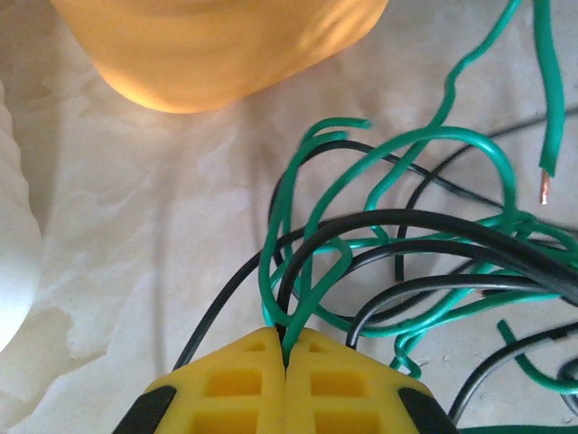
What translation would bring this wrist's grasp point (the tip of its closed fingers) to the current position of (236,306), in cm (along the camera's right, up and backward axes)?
(-1.8, 0.3, -3.4)

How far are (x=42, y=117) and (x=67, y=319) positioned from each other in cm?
8.5

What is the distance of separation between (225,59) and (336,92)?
6.2 cm

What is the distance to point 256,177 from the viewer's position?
146 millimetres

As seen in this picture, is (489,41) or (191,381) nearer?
(191,381)

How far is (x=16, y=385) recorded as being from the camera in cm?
11.2

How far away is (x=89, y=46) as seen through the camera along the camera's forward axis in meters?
0.12

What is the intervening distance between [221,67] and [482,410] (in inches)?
5.94

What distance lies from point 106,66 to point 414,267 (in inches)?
5.30

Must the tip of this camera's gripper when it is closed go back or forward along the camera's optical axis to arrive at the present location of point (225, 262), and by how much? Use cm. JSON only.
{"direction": "forward", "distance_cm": 3.9}

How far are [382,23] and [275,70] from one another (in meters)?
0.08

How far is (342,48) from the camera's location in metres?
0.17

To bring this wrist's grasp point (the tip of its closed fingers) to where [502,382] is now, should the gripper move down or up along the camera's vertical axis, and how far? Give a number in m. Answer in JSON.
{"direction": "down", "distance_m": 0.024}

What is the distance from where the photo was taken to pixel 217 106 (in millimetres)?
148

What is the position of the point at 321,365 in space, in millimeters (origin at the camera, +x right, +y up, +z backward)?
(8, -30, -72)

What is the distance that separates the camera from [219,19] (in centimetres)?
10.2

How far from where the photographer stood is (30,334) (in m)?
0.12

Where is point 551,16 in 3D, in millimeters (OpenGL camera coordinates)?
(150, 114, -197)

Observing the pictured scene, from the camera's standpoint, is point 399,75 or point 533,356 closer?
point 533,356

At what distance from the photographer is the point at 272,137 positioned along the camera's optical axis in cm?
15.3

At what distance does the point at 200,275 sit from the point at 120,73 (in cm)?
7.6

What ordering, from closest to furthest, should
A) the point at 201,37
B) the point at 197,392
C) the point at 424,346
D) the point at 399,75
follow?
the point at 197,392
the point at 201,37
the point at 424,346
the point at 399,75

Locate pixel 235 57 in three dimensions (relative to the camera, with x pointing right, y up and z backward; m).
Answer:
(-0.016, 0.056, -0.122)

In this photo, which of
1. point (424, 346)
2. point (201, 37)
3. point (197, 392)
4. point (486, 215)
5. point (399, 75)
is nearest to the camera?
point (197, 392)

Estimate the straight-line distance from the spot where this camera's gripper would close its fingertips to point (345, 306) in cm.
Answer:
4.3

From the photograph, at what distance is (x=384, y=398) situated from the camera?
0.06m
